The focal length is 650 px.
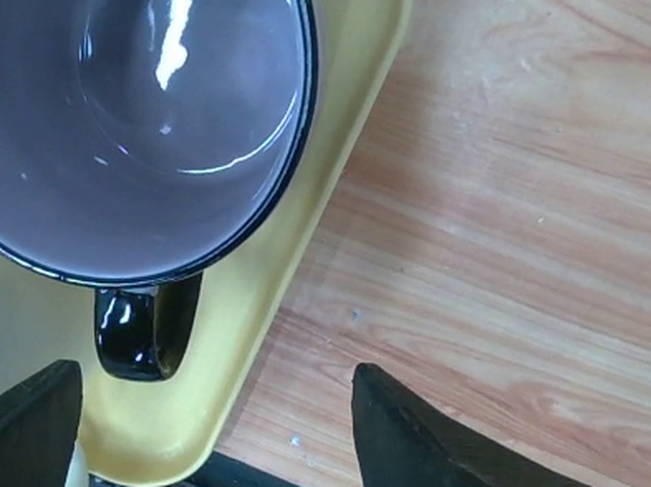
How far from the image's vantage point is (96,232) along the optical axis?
0.476 ft

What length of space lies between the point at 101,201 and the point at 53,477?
7.1 cm

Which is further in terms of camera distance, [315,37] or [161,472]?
[161,472]

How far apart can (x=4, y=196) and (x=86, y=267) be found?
0.028 m

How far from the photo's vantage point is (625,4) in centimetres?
19.8

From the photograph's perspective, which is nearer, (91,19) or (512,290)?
(91,19)

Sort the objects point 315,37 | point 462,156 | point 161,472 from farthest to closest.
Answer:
point 161,472
point 462,156
point 315,37

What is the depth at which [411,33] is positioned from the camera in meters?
0.202

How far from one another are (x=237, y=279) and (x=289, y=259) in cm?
2.0

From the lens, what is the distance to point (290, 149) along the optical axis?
12.4 centimetres

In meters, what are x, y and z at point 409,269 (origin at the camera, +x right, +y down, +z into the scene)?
(0.028, 0.009, 0.223)

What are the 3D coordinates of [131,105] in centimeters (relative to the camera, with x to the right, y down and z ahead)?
(-6.3, -4.5, 20.5)

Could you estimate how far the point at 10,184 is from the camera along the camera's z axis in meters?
0.143

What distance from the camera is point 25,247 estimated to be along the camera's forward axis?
0.132m

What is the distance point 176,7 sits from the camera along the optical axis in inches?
7.80

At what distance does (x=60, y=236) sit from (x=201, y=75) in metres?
0.085

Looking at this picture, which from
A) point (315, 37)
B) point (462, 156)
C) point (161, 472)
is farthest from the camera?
point (161, 472)

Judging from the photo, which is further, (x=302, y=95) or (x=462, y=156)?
(x=462, y=156)

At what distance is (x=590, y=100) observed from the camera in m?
0.206

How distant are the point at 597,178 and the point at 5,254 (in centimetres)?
17.3

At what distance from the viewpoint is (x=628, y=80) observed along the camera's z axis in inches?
8.03

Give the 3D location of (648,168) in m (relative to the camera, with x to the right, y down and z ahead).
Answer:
(0.097, -0.022, 0.211)

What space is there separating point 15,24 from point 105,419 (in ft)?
0.501
